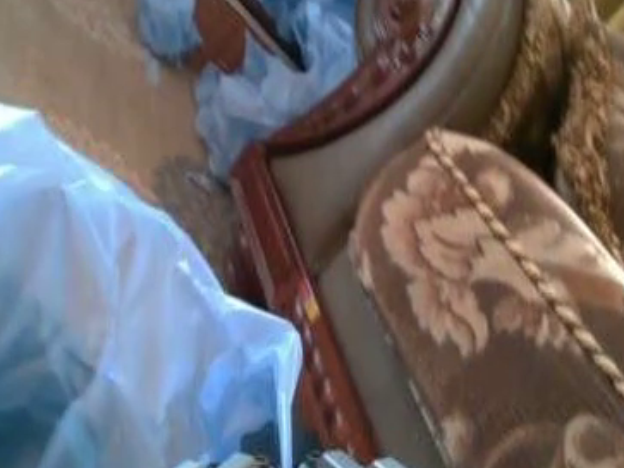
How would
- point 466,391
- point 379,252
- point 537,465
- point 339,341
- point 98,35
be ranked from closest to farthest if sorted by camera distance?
point 537,465
point 466,391
point 379,252
point 339,341
point 98,35

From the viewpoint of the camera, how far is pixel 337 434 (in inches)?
29.18

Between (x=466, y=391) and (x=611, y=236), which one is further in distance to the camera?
(x=611, y=236)

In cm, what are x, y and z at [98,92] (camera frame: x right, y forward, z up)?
(-40.3, 102.4, 20.1)

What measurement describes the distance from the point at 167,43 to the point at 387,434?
89.5cm

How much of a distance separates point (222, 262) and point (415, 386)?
1.665 ft

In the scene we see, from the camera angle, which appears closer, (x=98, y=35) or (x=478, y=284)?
(x=478, y=284)

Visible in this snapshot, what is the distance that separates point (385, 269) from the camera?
66.9 centimetres

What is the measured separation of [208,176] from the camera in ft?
3.891

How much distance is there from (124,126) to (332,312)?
1.634 feet

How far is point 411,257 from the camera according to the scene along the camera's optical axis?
65.0 centimetres

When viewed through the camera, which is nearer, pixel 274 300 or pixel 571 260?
pixel 571 260

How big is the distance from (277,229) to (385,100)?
0.736ft

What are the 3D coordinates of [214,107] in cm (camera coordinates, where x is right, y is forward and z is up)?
(-21.2, 119.1, 20.2)

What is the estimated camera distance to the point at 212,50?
4.684ft

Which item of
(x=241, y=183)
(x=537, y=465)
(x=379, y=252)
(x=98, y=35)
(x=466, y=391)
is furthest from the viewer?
(x=98, y=35)

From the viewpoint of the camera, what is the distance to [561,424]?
20.42 inches

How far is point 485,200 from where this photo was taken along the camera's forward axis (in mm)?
637

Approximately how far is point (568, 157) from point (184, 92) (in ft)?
2.897

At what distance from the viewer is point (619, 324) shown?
546mm

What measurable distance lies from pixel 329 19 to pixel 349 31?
5.7 centimetres

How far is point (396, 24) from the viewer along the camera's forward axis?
0.853 metres

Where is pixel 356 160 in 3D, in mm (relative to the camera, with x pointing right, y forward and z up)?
(62, 843, 80)
